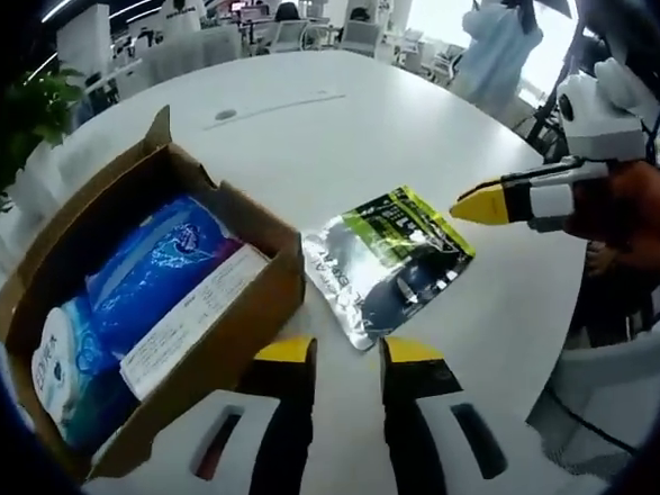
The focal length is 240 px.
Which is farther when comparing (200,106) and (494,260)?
(200,106)

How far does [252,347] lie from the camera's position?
14.0cm

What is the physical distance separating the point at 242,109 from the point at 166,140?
0.265 m

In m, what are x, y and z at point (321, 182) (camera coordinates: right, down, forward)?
(-0.011, -0.073, 0.264)

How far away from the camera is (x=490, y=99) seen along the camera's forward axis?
3.504ft

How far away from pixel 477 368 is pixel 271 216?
0.198 m

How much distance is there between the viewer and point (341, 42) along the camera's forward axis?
2.041 metres

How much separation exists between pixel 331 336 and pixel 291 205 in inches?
5.39

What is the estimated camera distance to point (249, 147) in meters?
0.297

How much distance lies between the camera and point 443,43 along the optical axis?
2.694 m

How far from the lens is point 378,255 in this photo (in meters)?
0.214

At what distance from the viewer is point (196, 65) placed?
1.687 m

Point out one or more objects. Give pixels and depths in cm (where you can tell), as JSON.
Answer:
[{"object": "white counter", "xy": [343, 133], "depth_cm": 33.4}, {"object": "open cardboard shoe box", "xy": [141, 313]}, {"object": "silver-and-green pouch", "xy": [390, 262], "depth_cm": 21.0}]

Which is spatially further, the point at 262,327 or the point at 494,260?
the point at 494,260

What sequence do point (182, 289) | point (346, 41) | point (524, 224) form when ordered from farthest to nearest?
point (346, 41), point (524, 224), point (182, 289)

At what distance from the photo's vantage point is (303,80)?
1.600 feet

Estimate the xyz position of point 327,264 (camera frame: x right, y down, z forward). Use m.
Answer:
(-0.002, 0.015, 0.205)

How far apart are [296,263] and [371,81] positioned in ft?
2.021
